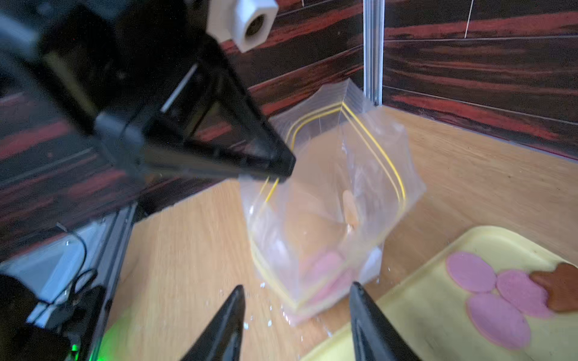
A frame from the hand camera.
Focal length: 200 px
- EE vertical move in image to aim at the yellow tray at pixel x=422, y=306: Down.
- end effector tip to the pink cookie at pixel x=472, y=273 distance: 240 millimeters.
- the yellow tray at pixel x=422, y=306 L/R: Right.
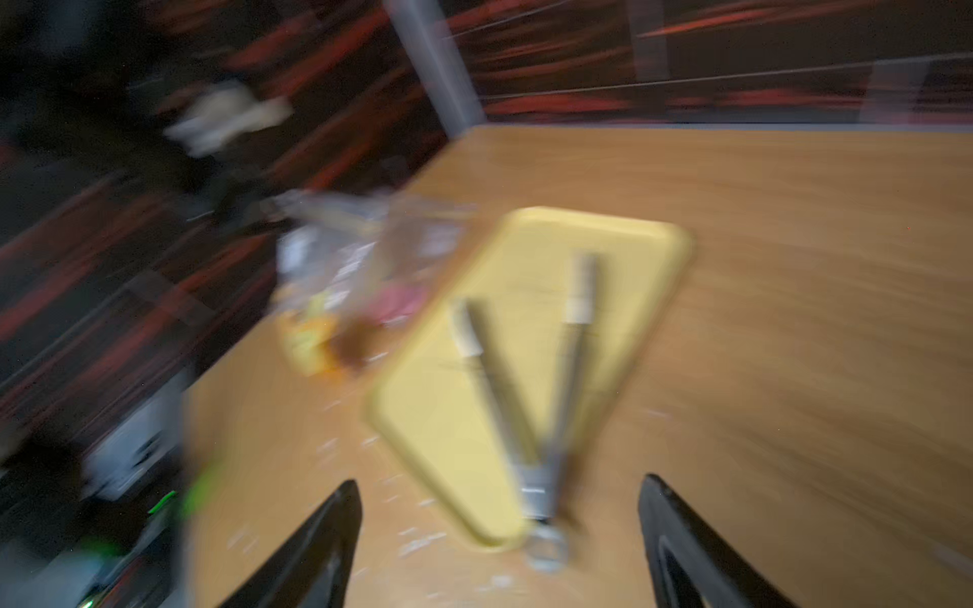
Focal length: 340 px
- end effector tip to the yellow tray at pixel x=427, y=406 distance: 247 millimeters.
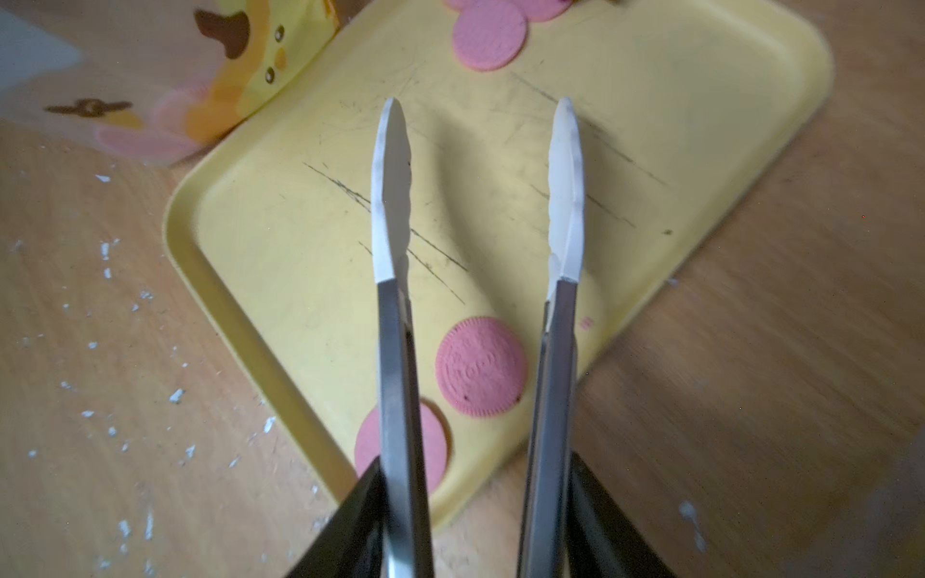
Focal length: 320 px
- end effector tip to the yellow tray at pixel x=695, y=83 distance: 204 millimeters.
